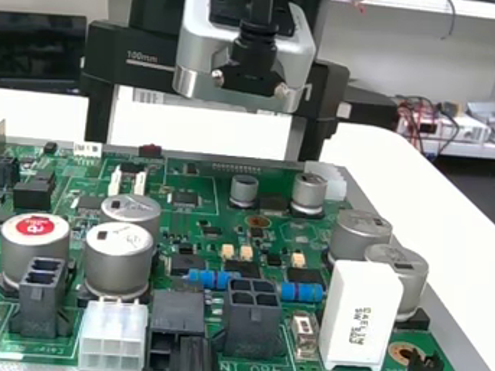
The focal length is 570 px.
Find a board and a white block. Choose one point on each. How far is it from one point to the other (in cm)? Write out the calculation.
Board: at (211, 186), depth ≈ 23.8 cm
White block: at (360, 315), depth ≈ 13.4 cm
Gap in the image plane ≈ 4.6 cm
Depth gap = 23.8 - 13.4 = 10.4 cm
Distance = √(gap in the image plane² + depth gap²) = √(4.6² + 10.4²) = 11.4 cm
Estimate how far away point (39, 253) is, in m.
0.154
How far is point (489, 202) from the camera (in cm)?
258.2
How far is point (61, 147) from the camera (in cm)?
26.6
